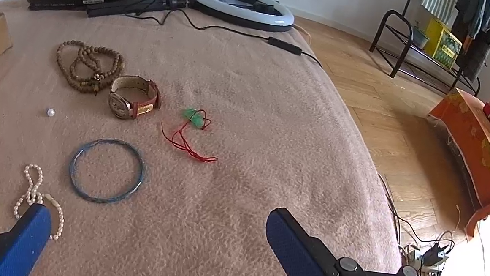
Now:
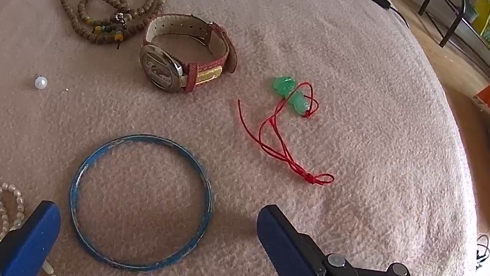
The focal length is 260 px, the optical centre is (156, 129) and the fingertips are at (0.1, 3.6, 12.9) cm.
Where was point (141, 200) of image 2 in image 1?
[107, 169]
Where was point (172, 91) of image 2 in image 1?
[125, 118]
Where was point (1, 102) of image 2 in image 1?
[25, 123]
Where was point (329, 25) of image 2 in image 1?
[235, 74]
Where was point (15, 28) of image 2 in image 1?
[28, 79]
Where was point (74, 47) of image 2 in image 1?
[69, 94]
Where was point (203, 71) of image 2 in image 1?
[141, 107]
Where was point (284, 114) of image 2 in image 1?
[189, 128]
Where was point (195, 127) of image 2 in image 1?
[136, 135]
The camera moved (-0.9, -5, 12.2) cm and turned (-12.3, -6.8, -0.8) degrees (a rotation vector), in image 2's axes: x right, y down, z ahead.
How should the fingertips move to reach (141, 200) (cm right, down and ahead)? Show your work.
Match in image 1: (107, 169)
Lens distortion: small
Corrected for the turn = (107, 169) rotated by (12.3, 6.8, 0.8) degrees = (139, 112)
Shift in y = 112 - 200 = -88 px
Pixels from centre = 112 - 129 = -17 px
Depth = (focal length * move down - pixels from centre * move ahead) / shift = (260 * (-5) - (-17) * 12.2) / (-88) = (-1300 - (-207.4)) / (-88) = -1092.6 / (-88) = 12.4 cm
Right of the camera = (x - centre x) * depth / focal length = (141 - 156) * 12.4 / 260 = -0.7 cm
Down from the camera = (y - centre y) * depth / focal length = (200 - 129) * 12.4 / 260 = 3.4 cm
Offset = (right, down, depth) - fingertips = (-0.7, 3.4, 12.4) - (0.1, 3.6, 12.9) = (-0.8, -0.2, -0.5) cm
Between the fingers? yes
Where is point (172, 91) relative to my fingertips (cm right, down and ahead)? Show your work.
Match in image 1: (125, 118)
Lens distortion: small
Corrected for the turn = (125, 118) rotated by (12.3, 6.8, 0.8) degrees = (156, 61)
Shift in y = 61 - 91 = -30 px
Pixels from centre = 61 - 129 = -68 px
Depth = (focal length * move down - pixels from centre * move ahead) / shift = (260 * (-5) - (-68) * 12.2) / (-30) = (-1300 - (-829.6)) / (-30) = -470.4 / (-30) = 15.7 cm
Right of the camera = (x - centre x) * depth / focal length = (172 - 156) * 15.7 / 260 = 1.0 cm
Down from the camera = (y - centre y) * depth / focal length = (91 - 129) * 15.7 / 260 = -2.3 cm
Offset = (right, down, depth) - fingertips = (1.0, -2.3, 15.7) - (0.1, 3.6, 12.9) = (0.9, -5.9, 2.8) cm
Between the fingers? no
